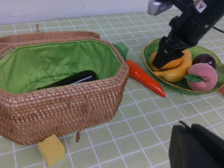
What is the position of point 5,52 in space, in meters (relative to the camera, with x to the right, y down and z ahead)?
(-0.203, -0.060, 0.402)

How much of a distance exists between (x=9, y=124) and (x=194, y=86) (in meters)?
0.438

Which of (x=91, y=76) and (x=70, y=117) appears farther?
(x=91, y=76)

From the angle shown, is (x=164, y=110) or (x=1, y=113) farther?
(x=164, y=110)

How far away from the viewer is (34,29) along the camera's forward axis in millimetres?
718

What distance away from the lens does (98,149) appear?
0.424 meters

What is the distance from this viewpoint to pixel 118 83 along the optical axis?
396 millimetres

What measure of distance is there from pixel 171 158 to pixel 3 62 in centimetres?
37.3

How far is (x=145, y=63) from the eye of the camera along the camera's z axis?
60.0 centimetres

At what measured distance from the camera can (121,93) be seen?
44.0cm

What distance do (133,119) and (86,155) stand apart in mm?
146

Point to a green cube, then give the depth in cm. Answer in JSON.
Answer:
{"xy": [122, 48], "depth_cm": 64.6}

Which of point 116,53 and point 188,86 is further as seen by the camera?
point 188,86

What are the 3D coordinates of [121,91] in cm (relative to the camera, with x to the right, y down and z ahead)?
(1.9, 1.5, 42.6)

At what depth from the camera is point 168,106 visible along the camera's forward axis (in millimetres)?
550

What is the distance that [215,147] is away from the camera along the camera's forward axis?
0.094 meters

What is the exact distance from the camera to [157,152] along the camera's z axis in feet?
1.451

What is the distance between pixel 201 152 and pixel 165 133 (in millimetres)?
410
